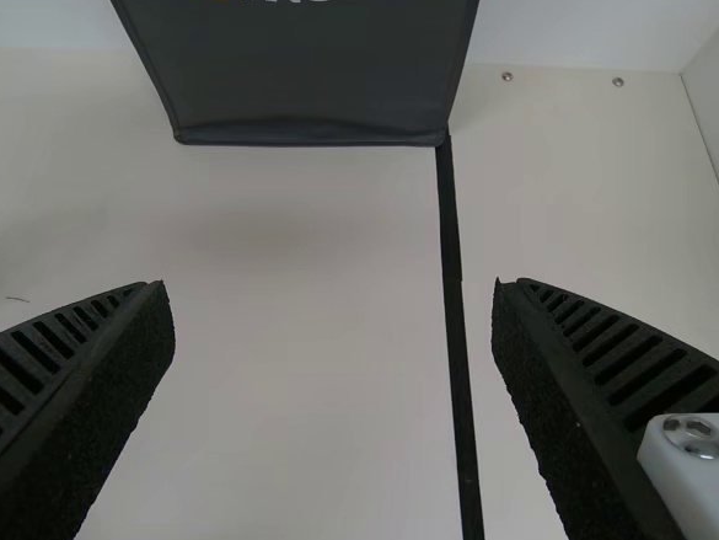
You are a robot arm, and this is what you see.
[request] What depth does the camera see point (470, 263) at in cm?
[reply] About 47.9 centimetres.
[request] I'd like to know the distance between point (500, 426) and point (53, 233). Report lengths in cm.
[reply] About 46.3 centimetres.
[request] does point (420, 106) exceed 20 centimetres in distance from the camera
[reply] Yes.
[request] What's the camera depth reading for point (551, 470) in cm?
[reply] About 8.3 centimetres.
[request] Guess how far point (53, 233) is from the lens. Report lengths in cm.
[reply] About 47.9 centimetres.
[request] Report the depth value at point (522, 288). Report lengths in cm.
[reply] About 10.7 centimetres.
